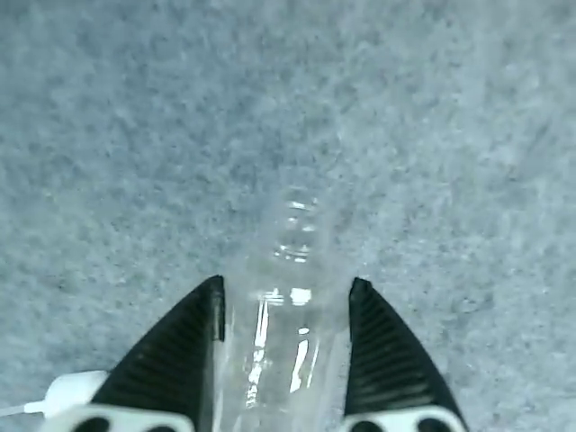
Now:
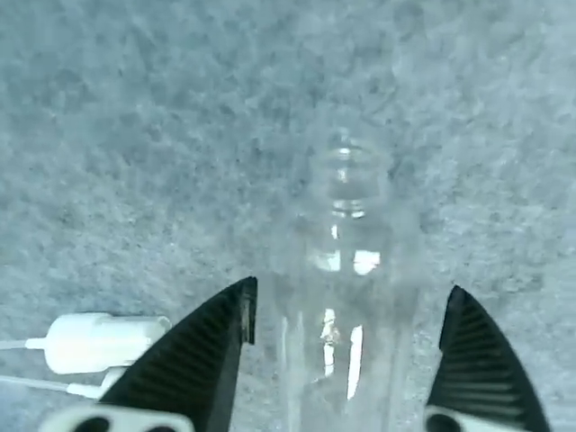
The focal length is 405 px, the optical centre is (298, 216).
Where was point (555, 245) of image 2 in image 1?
[499, 268]
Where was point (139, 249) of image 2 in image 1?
[131, 307]
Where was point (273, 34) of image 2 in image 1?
[236, 115]
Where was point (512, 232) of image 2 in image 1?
[459, 260]
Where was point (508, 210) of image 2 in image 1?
[452, 241]
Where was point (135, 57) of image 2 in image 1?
[120, 141]
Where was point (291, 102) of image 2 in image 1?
[256, 167]
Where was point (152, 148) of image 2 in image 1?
[138, 216]
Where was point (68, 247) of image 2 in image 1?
[64, 311]
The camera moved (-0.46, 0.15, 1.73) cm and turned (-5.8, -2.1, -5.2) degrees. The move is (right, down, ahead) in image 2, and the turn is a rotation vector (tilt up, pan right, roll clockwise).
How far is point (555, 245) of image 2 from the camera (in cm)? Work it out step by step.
Same point in image 1: (499, 268)
Lens distortion: small
Corrected for the turn = (499, 268) rotated by (5.8, 2.1, 5.2) degrees = (512, 246)
Disparity in x = 512 - 555 = -43 px
Pixels from centre = 512 - 298 = 214 px
Depth = (focal length * move right - pixels from centre * move ahead) / disparity = (405 * (-0.46) - 214 * 1.73) / (-43) = (-186.3 - 370.22) / (-43) = -556.52 / (-43) = 12.9 cm
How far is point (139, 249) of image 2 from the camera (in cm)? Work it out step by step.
Same point in image 1: (131, 307)
Lens distortion: small
Corrected for the turn = (131, 307) rotated by (5.8, 2.1, 5.2) degrees = (145, 250)
Disparity in x = 145 - 139 = 6 px, too small to triangulate
Depth by eye ~ 14.4 cm
